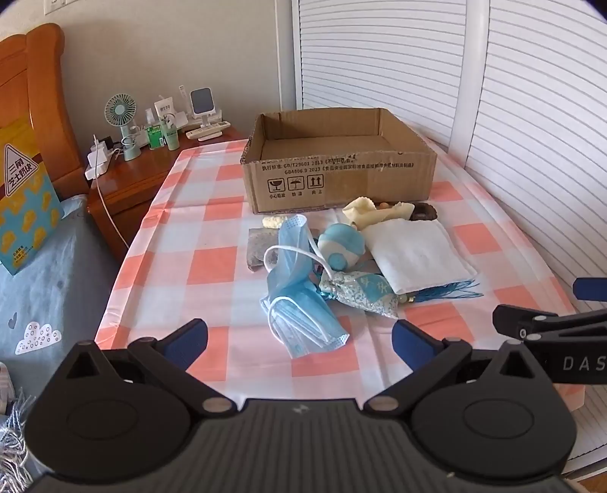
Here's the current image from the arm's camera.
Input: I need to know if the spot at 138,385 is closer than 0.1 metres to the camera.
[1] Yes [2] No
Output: [1] Yes
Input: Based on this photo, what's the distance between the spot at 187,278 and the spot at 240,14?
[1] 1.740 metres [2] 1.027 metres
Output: [2] 1.027 metres
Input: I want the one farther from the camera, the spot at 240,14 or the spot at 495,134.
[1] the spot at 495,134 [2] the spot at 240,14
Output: [2] the spot at 240,14
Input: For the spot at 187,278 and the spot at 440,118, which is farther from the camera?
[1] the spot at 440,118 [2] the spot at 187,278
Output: [1] the spot at 440,118
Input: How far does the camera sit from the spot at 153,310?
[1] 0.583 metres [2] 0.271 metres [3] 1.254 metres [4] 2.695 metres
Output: [2] 0.271 metres
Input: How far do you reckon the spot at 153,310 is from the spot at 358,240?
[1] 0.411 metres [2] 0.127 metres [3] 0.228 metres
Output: [3] 0.228 metres
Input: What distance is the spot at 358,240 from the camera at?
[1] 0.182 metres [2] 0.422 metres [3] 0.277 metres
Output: [3] 0.277 metres
